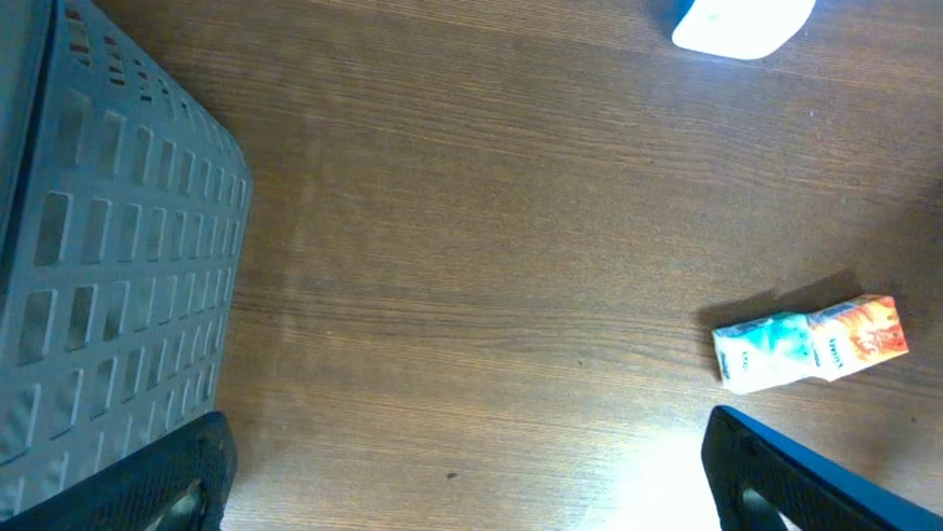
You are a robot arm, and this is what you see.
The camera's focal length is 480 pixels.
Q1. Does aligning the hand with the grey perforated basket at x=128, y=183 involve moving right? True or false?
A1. False

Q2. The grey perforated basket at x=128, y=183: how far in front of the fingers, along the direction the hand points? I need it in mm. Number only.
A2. 139

